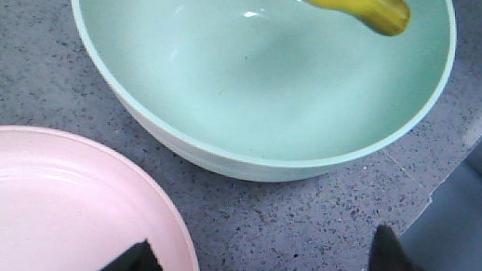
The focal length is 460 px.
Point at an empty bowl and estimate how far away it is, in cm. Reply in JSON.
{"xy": [258, 74], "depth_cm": 30.7}
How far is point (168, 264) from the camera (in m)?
0.243
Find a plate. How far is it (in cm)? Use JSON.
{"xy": [54, 233], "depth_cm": 25.2}
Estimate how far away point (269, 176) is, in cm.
21.7
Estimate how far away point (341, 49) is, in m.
0.306
